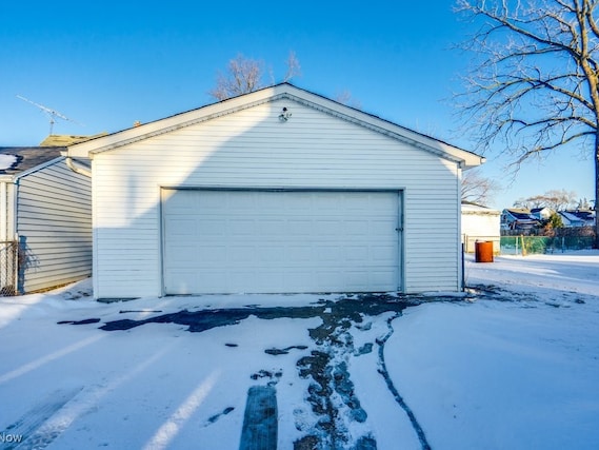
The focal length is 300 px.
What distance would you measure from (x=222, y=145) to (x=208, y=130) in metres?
0.43

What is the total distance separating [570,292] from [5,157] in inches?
547

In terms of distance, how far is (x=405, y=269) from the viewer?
6.25 meters

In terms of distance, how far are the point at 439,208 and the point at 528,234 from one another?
28.4 m

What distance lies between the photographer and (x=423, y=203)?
6.29 meters

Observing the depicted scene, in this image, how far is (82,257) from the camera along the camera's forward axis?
29.6 feet

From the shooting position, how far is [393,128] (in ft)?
20.3

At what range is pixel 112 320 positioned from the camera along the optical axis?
4627mm

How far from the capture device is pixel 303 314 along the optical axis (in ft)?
16.0

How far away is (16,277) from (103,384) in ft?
19.3

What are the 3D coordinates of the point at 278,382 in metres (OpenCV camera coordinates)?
(-0.19, 1.45, 2.78)

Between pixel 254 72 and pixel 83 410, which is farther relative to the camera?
pixel 254 72

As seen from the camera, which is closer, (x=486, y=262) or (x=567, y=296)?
(x=567, y=296)

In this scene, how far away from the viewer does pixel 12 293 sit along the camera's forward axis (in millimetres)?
6529

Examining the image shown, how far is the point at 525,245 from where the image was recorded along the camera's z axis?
1610 cm

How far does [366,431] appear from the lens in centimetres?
213

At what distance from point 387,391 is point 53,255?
8.87 meters

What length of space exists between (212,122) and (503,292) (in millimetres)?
7037

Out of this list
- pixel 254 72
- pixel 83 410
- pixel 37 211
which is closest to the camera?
pixel 83 410

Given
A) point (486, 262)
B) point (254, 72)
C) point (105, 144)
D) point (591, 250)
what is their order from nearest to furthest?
point (105, 144), point (486, 262), point (591, 250), point (254, 72)

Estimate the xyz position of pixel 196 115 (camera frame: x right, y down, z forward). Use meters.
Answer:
(-2.06, -2.19, 5.99)

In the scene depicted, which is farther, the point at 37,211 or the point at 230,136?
the point at 37,211

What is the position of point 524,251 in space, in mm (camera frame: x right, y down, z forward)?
(11970, 1388, 15807)
